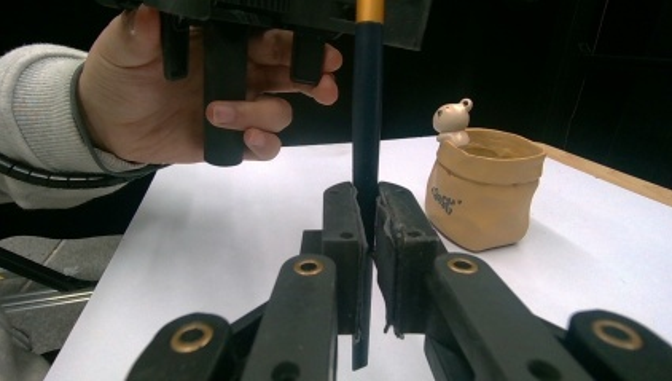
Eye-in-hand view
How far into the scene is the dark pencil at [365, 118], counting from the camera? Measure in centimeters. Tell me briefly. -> From the viewpoint of this photo, the dark pencil at [365, 118] is 8.5 cm away.
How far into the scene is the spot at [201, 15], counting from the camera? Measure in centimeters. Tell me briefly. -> From the viewpoint of this photo, the spot at [201, 15] is 9.6 cm away.
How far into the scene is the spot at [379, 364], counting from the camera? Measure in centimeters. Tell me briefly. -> From the viewpoint of this photo, the spot at [379, 364] is 17.6 cm away.
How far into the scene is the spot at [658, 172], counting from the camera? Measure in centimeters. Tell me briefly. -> From the viewpoint of this photo, the spot at [658, 172] is 106.4 cm away.
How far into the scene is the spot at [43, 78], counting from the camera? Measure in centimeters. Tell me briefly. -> From the viewpoint of this photo, the spot at [43, 78] is 20.7 cm away.
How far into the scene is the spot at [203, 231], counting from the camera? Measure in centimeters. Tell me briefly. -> From the viewpoint of this photo, the spot at [203, 231] is 28.6 cm away.
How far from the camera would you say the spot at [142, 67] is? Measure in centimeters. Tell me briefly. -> The estimated depth of the spot at [142, 67] from the camera is 17.0 cm.
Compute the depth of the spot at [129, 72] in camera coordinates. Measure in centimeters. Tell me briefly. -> From the lens, the spot at [129, 72] is about 17.3 cm away.
